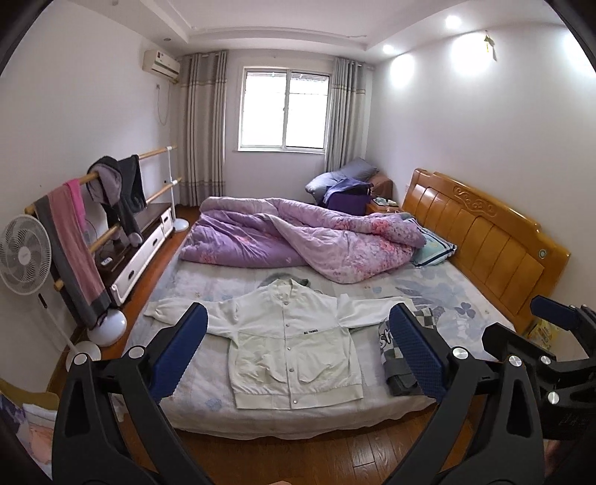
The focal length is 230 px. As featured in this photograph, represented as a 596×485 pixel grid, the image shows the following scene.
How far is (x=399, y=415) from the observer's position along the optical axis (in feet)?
2.23

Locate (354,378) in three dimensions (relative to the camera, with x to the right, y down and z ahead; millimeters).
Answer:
(218, 497, 723)

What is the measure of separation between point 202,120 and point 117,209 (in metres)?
2.05

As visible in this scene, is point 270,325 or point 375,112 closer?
point 270,325

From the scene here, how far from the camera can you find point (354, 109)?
2985mm

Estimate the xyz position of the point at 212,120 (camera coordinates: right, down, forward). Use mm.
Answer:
(-1167, -1725, 2773)

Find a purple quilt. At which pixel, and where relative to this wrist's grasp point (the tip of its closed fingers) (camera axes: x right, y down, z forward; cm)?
(298, 234), offset (1.6, -8.3, 123.9)

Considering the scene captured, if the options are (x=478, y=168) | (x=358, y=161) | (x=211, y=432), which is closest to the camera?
(x=211, y=432)

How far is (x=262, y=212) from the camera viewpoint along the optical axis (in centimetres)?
169.0

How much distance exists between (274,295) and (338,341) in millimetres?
372

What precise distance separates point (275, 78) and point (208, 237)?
2801 millimetres

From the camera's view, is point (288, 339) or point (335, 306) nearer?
point (288, 339)

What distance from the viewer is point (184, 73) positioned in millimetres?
2351

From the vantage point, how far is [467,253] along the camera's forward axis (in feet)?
4.24

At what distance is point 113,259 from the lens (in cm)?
131.7

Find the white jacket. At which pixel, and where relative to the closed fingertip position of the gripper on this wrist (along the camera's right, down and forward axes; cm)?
[294, 347], offset (-0.5, 37.9, 71.7)

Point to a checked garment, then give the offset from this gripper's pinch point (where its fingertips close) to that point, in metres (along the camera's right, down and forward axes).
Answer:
(424, 316), offset (0.552, 0.281, 0.707)

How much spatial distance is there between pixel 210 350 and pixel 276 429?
390mm

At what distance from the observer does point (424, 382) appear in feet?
0.26

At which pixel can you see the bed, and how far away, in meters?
[298, 418], 0.609 meters

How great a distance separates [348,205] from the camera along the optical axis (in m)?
2.56
